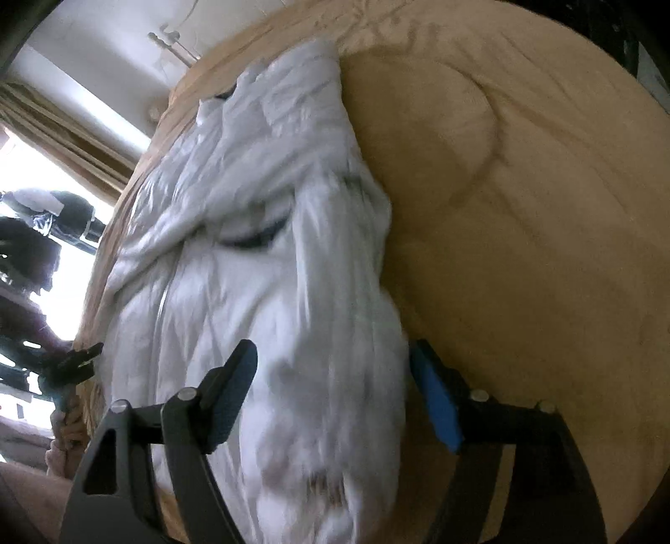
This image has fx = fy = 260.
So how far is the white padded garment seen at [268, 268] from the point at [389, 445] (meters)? 0.116 meters
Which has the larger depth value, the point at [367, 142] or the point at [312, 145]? the point at [367, 142]
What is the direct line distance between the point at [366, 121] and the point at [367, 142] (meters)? 0.032 meters
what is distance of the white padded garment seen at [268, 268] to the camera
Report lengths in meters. 0.152 meters
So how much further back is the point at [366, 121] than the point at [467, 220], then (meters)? 0.067 meters
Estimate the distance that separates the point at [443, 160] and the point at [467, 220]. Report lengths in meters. 0.052 meters
